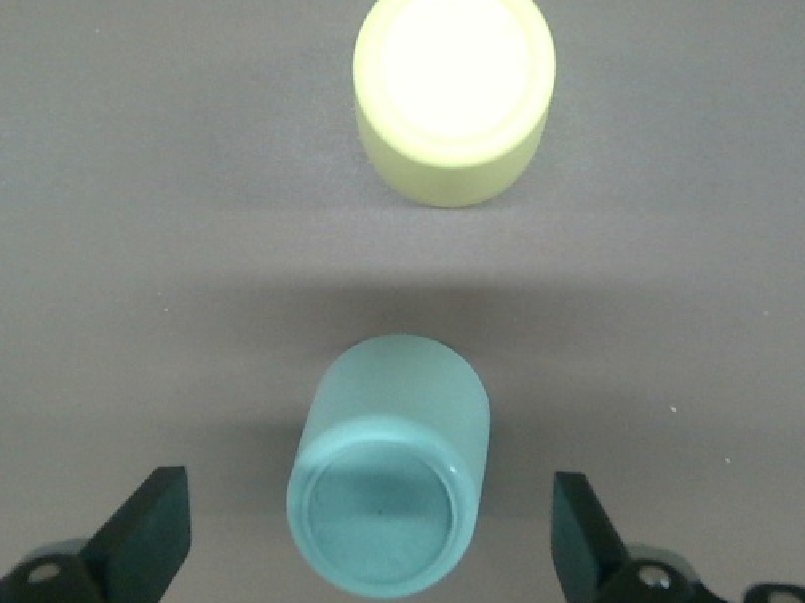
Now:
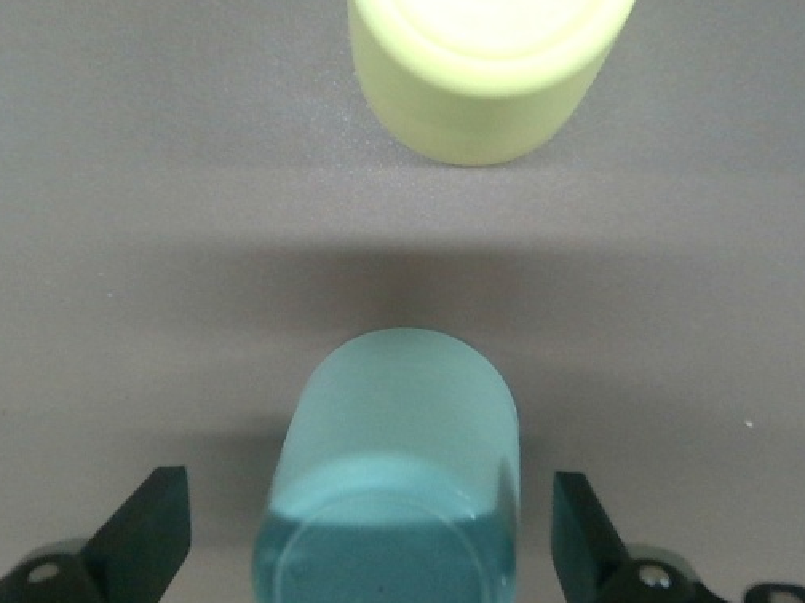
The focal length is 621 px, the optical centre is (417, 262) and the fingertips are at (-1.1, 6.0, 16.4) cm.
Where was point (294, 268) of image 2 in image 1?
[310, 288]
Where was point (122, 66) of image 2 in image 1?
[178, 132]
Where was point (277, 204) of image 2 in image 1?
[298, 238]
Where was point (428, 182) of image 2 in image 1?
[416, 220]
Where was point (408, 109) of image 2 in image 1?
[398, 172]
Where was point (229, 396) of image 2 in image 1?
[258, 390]
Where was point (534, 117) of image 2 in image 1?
[492, 176]
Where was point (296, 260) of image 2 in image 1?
[312, 282]
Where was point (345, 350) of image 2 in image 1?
[353, 352]
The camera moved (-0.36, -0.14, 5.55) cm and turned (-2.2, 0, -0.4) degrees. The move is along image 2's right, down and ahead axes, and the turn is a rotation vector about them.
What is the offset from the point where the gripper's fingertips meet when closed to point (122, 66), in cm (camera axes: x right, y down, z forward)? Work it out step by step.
Match in image 1: (178, 132)
Lens distortion: small
Without the rotation = (178, 132) rotated by (2.2, 0, 0.4) degrees = (177, 105)
Shift in x = 177 − 122 = 55 px
Pixels from centre = 177 − 417 = -240 px
Depth = (focal length × move right − pixels from centre × move ahead) ÷ shift = (621 × (-0.36) − (-240) × 5.55) ÷ 55 = (-223.56 − (-1332)) ÷ 55 = 1108.44 ÷ 55 = 20.2 cm
Right of the camera ≈ -9.7 cm
Down from the camera ≈ -6.5 cm
Offset = (right, down, depth) − fingertips = (-9.7, -6.5, 20.2) − (-1.1, 6.0, 16.4) = (-8.6, -12.5, 3.8) cm
Between the fingers? no
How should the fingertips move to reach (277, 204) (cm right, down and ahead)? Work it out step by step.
Match in image 1: (298, 238)
Lens distortion: small
Without the rotation = (298, 238) rotated by (2.2, 0, 0.4) degrees = (298, 213)
Shift in x = 298 − 277 = 21 px
Pixels from centre = 298 − 417 = -119 px
Depth = (focal length × move right − pixels from centre × move ahead) ÷ shift = (621 × (-0.36) − (-119) × 5.55) ÷ 21 = (-223.56 − (-660.45)) ÷ 21 = 436.89 ÷ 21 = 20.8 cm
Right of the camera = (x − centre x) × depth ÷ focal length = (277 − 417) × 20.8 ÷ 621 = -4.7 cm
Down from the camera = (y − centre y) × depth ÷ focal length = (204 − 262) × 20.8 ÷ 621 = -1.9 cm
Offset = (right, down, depth) − fingertips = (-4.7, -1.9, 20.8) − (-1.1, 6.0, 16.4) = (-3.6, -7.9, 4.4) cm
Between the fingers? no
